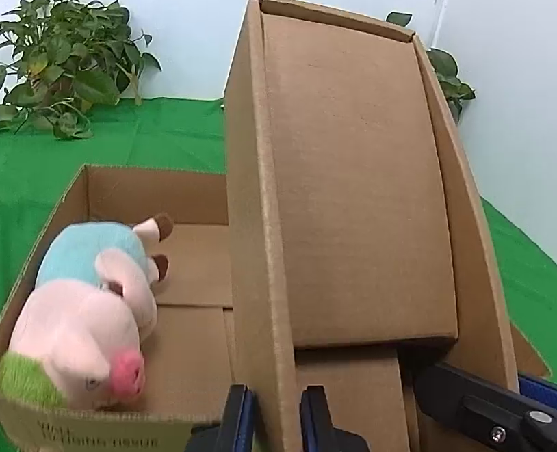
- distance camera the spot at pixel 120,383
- roughly 23.8 cm
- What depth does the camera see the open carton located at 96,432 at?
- roughly 20.8 cm
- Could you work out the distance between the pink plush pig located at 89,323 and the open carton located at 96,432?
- roughly 6.8 cm
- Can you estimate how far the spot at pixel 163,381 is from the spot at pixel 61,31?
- roughly 87.3 cm
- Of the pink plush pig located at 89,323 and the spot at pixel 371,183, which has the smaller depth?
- the spot at pixel 371,183
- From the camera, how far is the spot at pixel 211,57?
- roughly 112.1 cm
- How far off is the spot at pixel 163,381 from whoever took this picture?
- roughly 31.1 cm
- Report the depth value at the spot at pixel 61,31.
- roughly 81.2 cm
